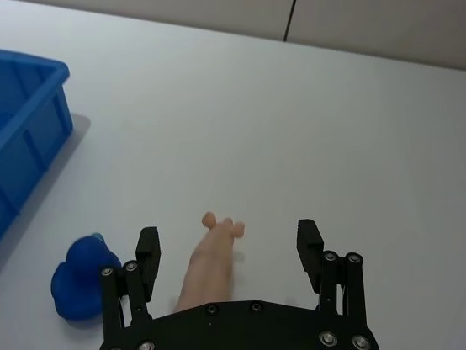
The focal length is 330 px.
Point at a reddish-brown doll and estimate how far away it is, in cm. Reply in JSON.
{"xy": [208, 278], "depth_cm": 20.0}
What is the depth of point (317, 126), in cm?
37.5
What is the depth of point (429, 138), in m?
0.382
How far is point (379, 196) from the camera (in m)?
0.317
